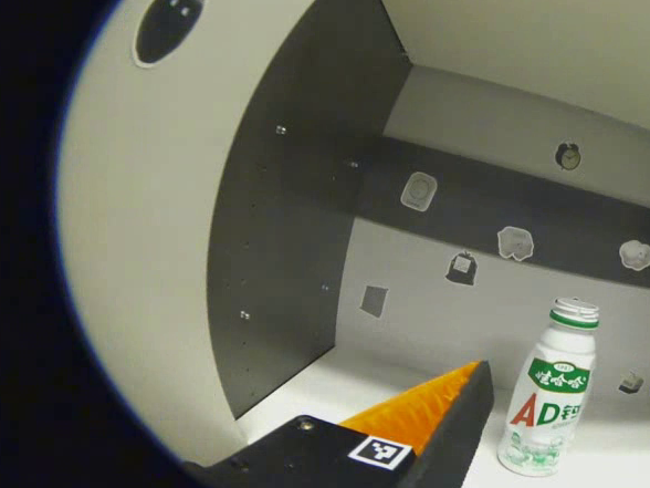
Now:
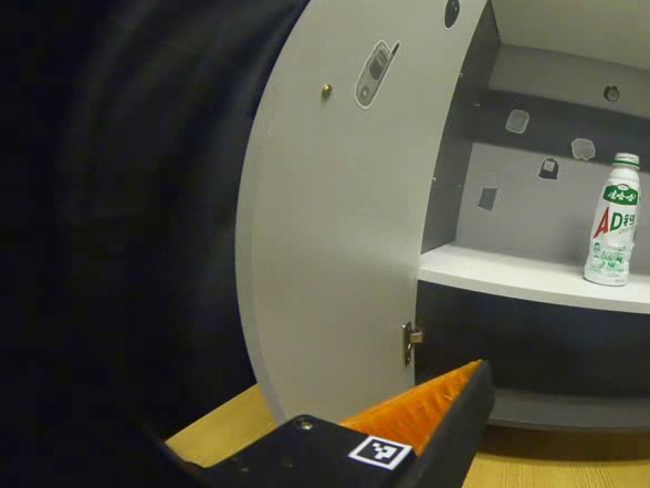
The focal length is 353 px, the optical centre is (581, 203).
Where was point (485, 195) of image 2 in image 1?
[371, 296]
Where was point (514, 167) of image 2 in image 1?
[412, 261]
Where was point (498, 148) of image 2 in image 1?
[389, 231]
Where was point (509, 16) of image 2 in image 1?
[424, 16]
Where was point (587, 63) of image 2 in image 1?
[538, 104]
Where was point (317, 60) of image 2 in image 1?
out of view
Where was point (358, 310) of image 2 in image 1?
out of view
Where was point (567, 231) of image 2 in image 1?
[485, 357]
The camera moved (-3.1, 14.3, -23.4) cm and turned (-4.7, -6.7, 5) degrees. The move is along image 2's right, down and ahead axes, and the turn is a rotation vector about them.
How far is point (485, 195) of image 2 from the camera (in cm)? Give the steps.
Match in image 1: (371, 296)
Lens distortion: too large to triangulate
Depth ~ 65.9 cm
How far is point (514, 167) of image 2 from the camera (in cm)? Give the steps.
Match in image 1: (412, 261)
Lens distortion: too large to triangulate
Depth ~ 66.3 cm
